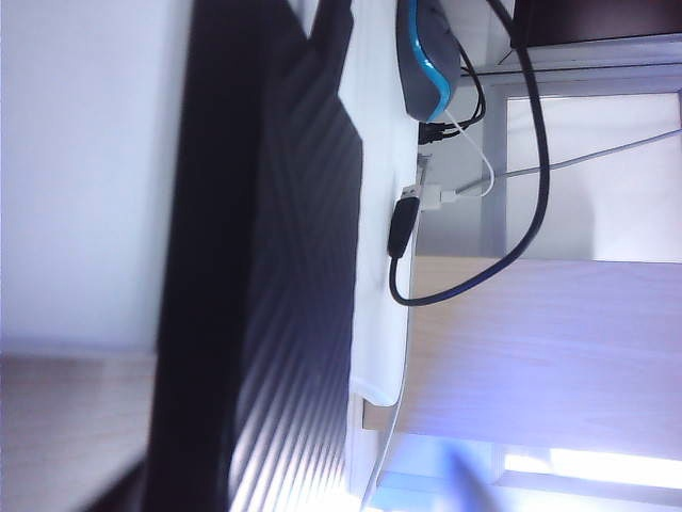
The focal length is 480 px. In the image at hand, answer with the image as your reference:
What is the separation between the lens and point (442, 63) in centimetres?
32.2

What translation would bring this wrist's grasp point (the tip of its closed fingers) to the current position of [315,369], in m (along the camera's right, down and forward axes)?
(0.002, -0.014, 0.010)

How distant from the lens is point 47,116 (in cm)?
5.0

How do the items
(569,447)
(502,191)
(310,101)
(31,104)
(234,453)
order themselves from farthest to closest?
1. (502,191)
2. (569,447)
3. (310,101)
4. (234,453)
5. (31,104)

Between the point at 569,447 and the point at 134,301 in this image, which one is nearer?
the point at 134,301

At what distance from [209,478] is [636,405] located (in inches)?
21.26

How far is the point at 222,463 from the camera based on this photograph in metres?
0.066

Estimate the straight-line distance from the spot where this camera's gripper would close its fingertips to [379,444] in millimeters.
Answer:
535

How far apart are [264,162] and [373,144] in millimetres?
170

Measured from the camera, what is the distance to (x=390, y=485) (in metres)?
0.630

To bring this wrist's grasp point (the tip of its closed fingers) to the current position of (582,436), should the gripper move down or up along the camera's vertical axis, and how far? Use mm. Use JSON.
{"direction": "down", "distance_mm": 145}

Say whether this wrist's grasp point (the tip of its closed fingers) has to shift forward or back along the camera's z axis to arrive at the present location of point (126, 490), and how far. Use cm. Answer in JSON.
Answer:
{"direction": "back", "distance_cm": 3.5}

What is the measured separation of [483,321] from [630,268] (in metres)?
0.164

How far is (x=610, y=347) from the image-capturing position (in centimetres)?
50.8

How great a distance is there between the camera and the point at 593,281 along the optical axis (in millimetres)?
525

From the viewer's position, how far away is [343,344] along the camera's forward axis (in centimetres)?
12.8

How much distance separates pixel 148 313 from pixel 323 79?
6.5 centimetres

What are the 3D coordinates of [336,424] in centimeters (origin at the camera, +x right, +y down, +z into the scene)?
(-0.3, 4.2, 12.2)

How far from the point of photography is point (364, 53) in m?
0.211

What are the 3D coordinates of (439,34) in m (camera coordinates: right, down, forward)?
(0.058, -0.144, 0.315)

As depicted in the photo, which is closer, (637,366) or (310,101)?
(310,101)

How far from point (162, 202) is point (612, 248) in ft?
2.280

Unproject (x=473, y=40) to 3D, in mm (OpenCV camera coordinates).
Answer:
(168, -296, 662)

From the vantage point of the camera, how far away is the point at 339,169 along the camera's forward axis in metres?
0.122

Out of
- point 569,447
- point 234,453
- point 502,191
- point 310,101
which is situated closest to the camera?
point 234,453

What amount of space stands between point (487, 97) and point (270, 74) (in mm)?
712

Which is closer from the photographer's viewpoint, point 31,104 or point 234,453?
point 31,104
